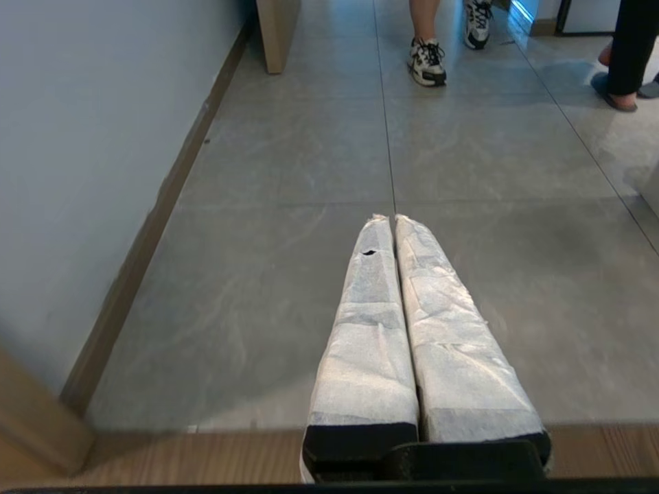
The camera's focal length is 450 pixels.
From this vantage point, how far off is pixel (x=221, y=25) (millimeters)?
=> 1760 mm, roughly.
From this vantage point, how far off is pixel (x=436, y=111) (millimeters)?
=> 1559 mm, roughly.
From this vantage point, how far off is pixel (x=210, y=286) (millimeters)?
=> 1022 mm, roughly.
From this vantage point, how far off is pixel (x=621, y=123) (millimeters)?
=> 1440 mm, roughly.
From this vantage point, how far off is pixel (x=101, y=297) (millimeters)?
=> 901 mm, roughly.
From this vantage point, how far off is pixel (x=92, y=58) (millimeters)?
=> 892 mm, roughly.
